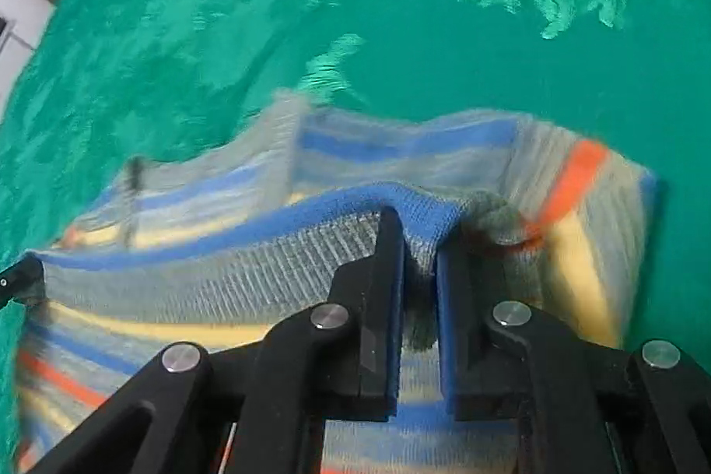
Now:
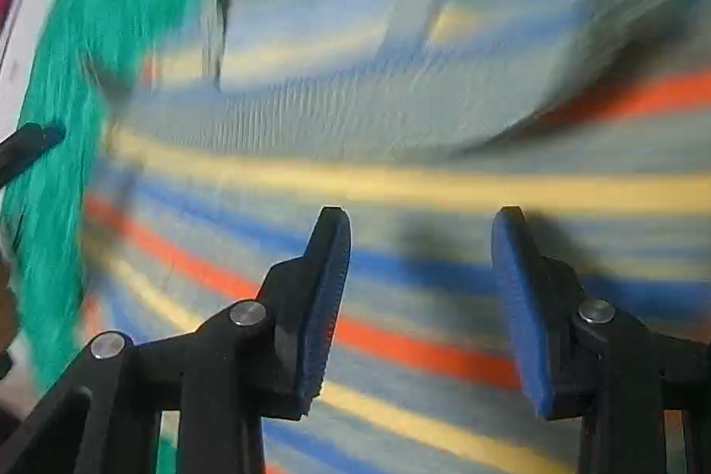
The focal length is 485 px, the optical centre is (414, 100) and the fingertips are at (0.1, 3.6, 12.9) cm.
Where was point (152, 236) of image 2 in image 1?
[75, 385]
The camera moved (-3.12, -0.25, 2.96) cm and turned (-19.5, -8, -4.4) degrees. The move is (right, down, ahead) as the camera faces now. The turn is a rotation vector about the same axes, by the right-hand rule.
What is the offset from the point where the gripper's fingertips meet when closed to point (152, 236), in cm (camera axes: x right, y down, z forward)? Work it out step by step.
Match in image 1: (75, 385)
Lens distortion: too large to triangulate
Depth ≈ 27.8 cm
Right of the camera ≈ -17.3 cm
Down from the camera ≈ 8.9 cm
Offset = (right, down, depth) − fingertips = (-17.3, 8.9, 27.8) − (0.1, 3.6, 12.9) = (-17.4, 5.3, 14.9) cm
Between the fingers? no
